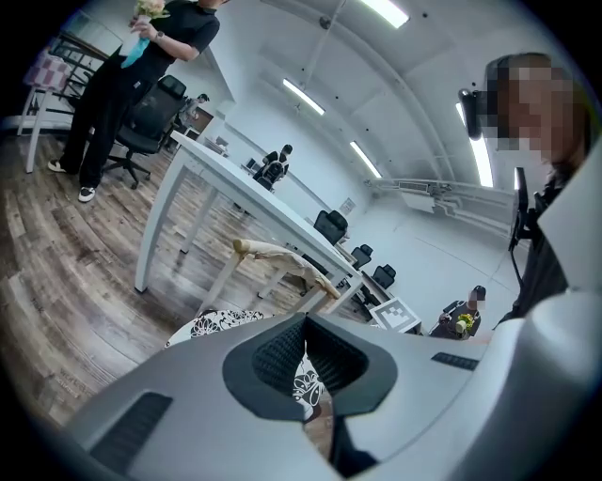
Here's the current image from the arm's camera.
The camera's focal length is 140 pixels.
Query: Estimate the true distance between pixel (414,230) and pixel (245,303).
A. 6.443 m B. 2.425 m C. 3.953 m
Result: C. 3.953 m
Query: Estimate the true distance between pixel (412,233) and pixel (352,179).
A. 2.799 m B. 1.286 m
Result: A. 2.799 m
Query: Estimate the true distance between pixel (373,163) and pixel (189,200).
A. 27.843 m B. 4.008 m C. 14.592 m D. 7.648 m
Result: B. 4.008 m
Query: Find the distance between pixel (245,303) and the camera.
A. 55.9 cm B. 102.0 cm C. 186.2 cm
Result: B. 102.0 cm
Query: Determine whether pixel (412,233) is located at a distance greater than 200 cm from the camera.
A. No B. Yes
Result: B. Yes
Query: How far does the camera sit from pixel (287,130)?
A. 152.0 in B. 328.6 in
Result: A. 152.0 in
